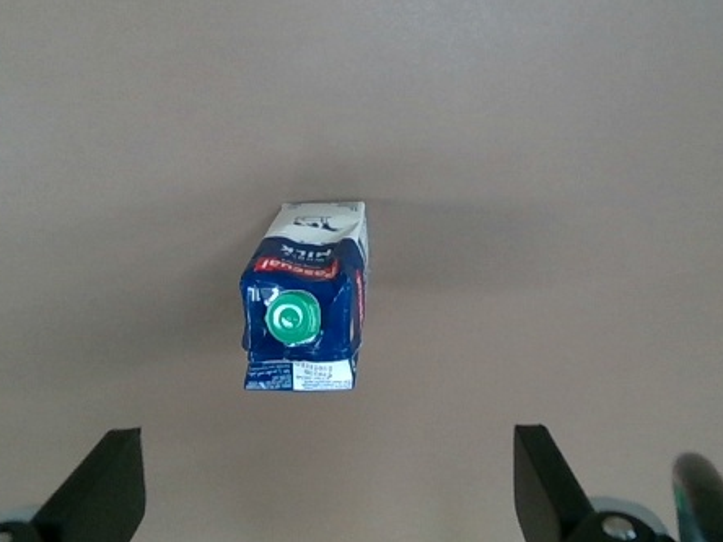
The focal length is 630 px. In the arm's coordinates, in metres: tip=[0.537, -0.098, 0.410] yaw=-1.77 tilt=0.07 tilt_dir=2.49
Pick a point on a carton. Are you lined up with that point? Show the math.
Carton: at (306, 305)
Going straight down, the gripper lands at: (367, 191)
Offset right in the picture: about -0.032 m
Offset up in the picture: about -0.036 m
Picture right, in the arm's axes = (cos(yaw), sin(yaw)) = (cos(-1.77), sin(-1.77)) = (-0.198, -0.980)
Picture up, in the arm's axes = (-sin(yaw), cos(yaw)) = (0.980, -0.198)
Move = offset right * picture right + offset up * picture up = -0.032 * (-0.198, -0.980) + (-0.036) * (0.980, -0.198) = (-0.029, 0.038) m
Target = tip + move = (0.537, -0.098) + (-0.029, 0.038) = (0.508, -0.060) m
Distance to move = sqrt((-0.029)^2 + 0.038^2) = 0.048 m
Lined up (within 0.02 m)? 0.048 >= 0.02, so no
